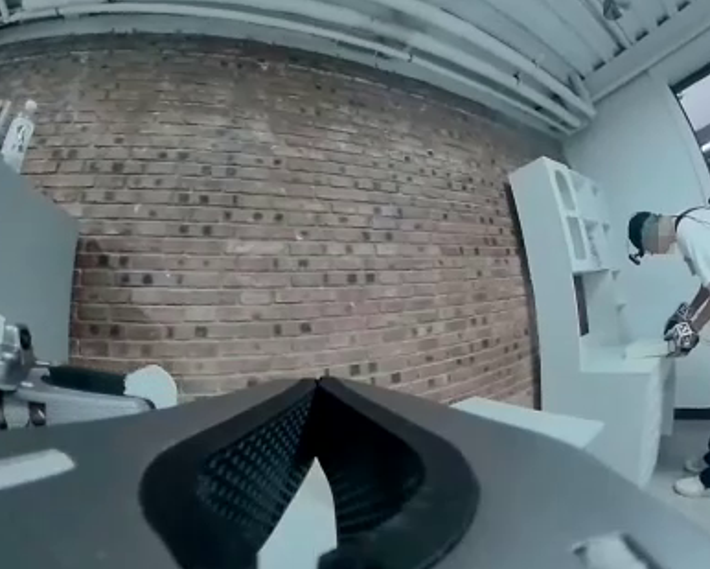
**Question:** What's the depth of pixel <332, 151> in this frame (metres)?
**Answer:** 1.103 m.

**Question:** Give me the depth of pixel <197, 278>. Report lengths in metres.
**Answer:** 0.837 m.

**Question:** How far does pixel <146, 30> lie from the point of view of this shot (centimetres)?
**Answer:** 77.2 cm.

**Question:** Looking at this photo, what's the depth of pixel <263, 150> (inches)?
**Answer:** 38.4 in.

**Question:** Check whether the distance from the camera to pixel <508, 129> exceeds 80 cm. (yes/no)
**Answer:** Yes.

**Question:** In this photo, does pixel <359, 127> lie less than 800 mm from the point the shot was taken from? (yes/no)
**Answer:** No.

